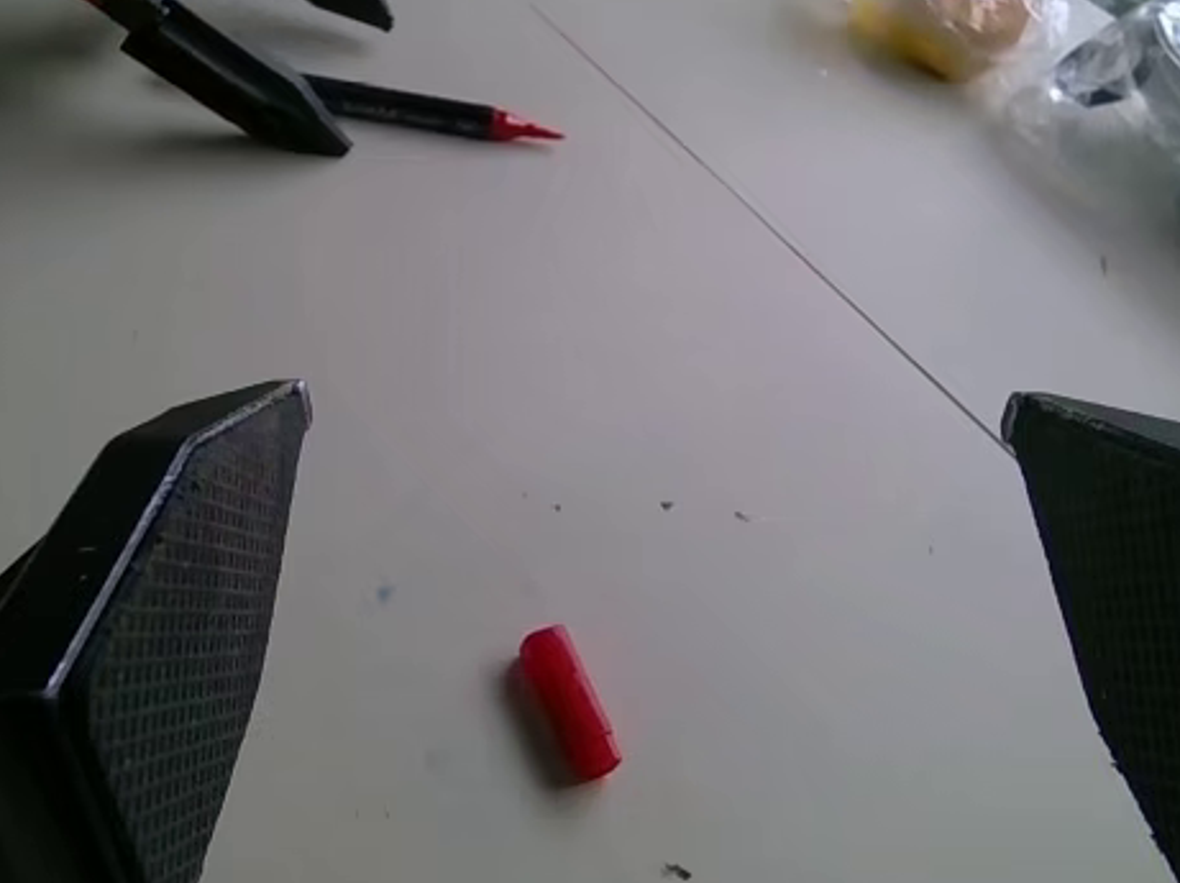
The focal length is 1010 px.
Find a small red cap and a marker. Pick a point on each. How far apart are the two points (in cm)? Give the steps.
Small red cap: pixel (551, 664), depth ≈ 22.5 cm
Marker: pixel (351, 101), depth ≈ 35.2 cm
Offset in the image plane ≈ 17.2 cm
Depth offset = 35.2 - 22.5 = 12.7 cm
Straight-line distance = √(offset in the image plane² + depth offset²) = √(17.2² + 12.7²) = 21.4 cm
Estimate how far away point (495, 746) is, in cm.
21.7
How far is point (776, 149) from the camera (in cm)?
41.6
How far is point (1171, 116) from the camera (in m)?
0.431
